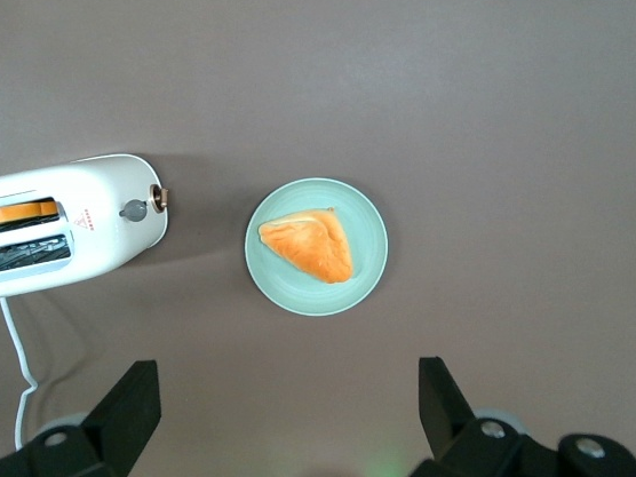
Query: What's the forward offset of the toaster at (55, 225) from the fingertips along the tool axis? Report lengths in inches.
Result: 12.5 inches
Query: Is the toaster at (55, 225) left or right of the gripper, and by how much? Report lengths in inches.
Result: Left 11.0 inches
